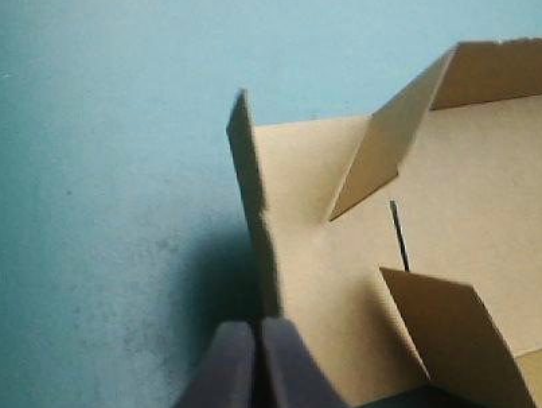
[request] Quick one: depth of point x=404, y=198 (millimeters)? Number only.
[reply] 414
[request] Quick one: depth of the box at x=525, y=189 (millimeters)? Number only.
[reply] 441
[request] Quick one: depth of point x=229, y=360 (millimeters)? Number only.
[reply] 100
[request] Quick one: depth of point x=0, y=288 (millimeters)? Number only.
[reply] 398
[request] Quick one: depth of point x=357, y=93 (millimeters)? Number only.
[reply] 538
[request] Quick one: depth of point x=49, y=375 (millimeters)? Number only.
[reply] 384
